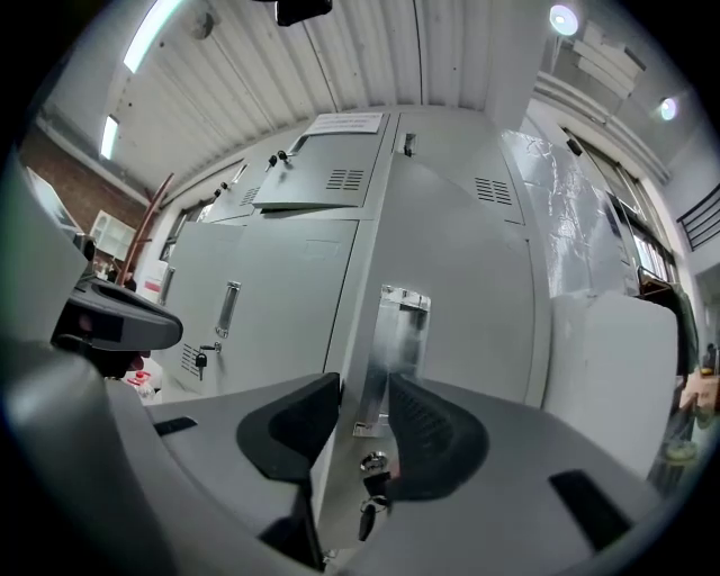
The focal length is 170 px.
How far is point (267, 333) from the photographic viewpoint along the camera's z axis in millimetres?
258

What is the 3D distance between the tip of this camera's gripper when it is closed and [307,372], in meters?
0.16

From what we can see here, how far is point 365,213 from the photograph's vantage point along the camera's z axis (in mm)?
287

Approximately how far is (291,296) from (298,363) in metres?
0.11

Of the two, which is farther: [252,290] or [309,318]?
[252,290]

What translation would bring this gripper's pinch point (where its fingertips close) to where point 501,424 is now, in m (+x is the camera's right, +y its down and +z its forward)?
(0.055, -0.006, -0.066)

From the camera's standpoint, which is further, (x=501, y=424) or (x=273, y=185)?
(x=273, y=185)

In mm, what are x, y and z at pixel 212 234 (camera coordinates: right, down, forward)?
(-402, -149, 350)

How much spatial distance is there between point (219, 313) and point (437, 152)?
0.58 meters

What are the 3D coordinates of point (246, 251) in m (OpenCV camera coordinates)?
(-0.252, -0.085, 0.319)

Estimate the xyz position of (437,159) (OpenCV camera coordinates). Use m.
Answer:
(0.155, -0.282, 0.295)

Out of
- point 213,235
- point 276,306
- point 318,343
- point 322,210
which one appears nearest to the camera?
point 318,343

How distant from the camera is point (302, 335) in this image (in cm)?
24.8

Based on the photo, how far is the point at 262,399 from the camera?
0.06m

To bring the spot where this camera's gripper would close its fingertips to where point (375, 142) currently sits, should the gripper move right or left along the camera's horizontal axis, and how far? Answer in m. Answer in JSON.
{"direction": "right", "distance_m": 0.034}

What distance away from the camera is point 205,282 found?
1.057ft

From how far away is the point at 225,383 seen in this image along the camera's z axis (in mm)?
246

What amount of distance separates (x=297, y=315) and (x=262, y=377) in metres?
0.12

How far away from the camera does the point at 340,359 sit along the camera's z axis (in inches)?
9.00

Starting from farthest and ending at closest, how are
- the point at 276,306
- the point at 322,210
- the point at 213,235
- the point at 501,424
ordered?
the point at 213,235, the point at 322,210, the point at 276,306, the point at 501,424

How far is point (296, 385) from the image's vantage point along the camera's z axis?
3.30 inches

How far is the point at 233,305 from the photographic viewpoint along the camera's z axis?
0.28 m

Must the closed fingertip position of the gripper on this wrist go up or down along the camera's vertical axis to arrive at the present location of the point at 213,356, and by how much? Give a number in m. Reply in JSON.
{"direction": "down", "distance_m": 0.079}

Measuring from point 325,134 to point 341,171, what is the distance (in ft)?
0.65

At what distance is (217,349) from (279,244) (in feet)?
0.80

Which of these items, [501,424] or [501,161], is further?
[501,161]

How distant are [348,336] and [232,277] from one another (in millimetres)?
281
